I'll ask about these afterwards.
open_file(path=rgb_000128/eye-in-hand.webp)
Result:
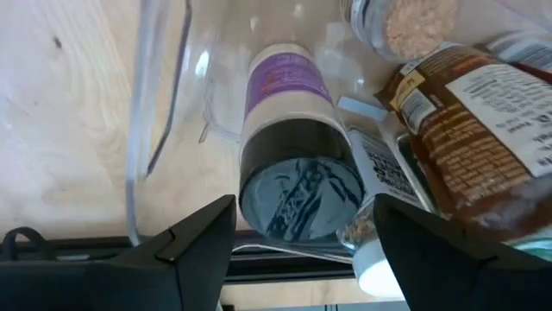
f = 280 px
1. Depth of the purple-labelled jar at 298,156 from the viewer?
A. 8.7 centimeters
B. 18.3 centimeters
A
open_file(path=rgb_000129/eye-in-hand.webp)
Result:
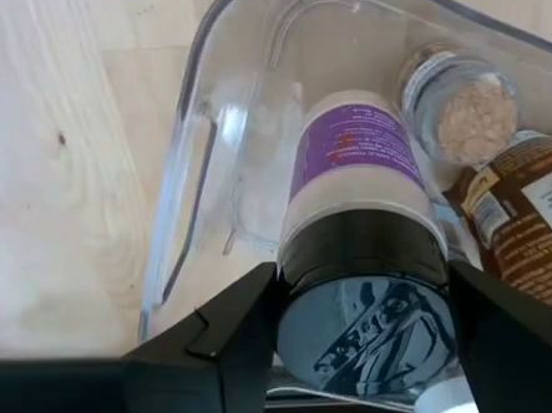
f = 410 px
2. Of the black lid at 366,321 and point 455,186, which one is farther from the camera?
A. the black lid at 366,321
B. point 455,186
B
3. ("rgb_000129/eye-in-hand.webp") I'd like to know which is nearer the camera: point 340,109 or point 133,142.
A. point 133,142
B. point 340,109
B
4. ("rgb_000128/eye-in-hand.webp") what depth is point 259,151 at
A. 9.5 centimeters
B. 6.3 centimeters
A
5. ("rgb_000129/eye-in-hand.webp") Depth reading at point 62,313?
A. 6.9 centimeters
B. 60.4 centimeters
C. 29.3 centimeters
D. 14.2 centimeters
C
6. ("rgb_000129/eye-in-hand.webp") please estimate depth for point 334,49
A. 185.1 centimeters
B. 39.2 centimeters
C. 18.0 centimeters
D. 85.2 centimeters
C
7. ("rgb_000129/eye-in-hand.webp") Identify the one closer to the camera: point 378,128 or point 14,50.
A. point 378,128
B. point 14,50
A
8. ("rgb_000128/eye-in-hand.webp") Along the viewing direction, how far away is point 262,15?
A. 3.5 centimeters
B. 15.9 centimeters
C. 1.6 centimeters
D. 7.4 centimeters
B
